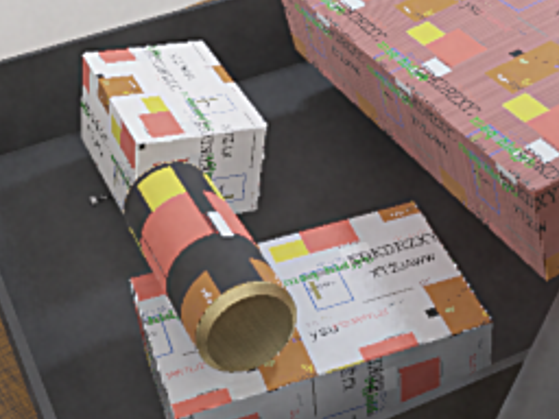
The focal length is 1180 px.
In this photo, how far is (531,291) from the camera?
0.70 meters

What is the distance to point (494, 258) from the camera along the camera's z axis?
0.73 metres

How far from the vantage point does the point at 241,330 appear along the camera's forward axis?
57.6 cm

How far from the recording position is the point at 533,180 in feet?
1.87

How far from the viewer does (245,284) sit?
0.57 m

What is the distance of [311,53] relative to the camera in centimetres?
81.0

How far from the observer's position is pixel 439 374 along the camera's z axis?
2.038ft

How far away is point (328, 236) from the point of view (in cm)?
66.9
